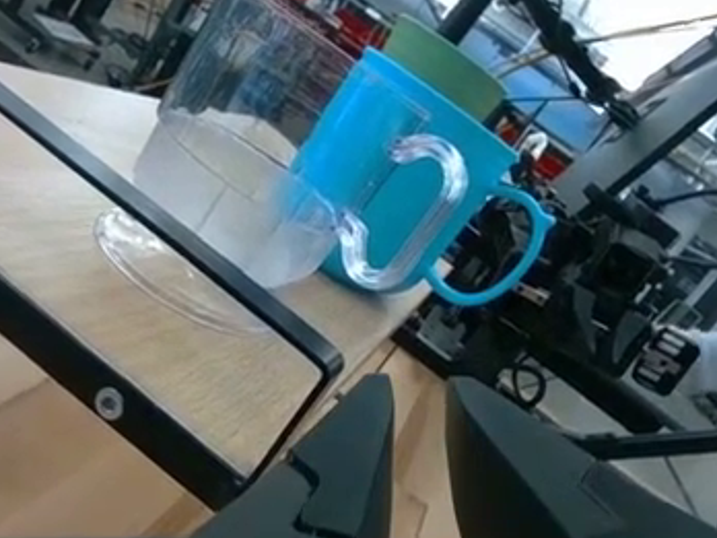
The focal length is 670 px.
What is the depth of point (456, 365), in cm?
77.3
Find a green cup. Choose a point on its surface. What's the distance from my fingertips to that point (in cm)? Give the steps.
Where the fingertips would meet: pixel (422, 404), depth ≈ 11.0 cm
Green cup: pixel (417, 46), depth ≈ 39.2 cm
Forward = object depth - fingertip depth = 39.2 - 11.0 = 28.2 cm
Right of the fingertips ≈ 2.3 cm
Down from the fingertips ≈ -16.1 cm
Total distance = √(forward² + right² + down²) = √(28.2² + 2.3² + (-16.1)²) = 32.6 cm
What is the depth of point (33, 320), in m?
0.147
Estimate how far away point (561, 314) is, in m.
0.733
